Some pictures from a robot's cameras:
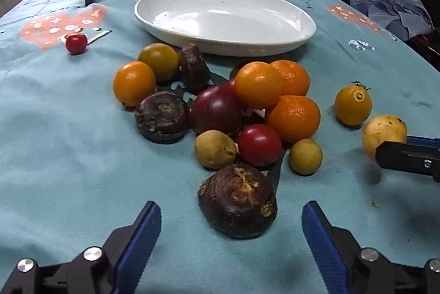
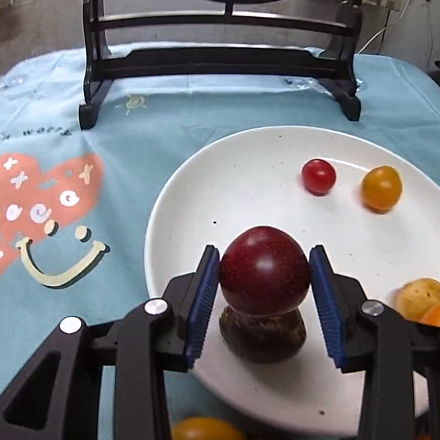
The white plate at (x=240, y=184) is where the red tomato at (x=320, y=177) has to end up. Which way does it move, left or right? left
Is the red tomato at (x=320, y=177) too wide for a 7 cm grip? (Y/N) N
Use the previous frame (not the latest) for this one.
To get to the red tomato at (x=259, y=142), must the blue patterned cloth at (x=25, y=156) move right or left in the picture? right
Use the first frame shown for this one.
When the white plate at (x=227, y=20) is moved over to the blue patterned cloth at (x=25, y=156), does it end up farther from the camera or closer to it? closer
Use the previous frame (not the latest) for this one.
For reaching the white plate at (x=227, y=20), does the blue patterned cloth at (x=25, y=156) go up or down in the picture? up
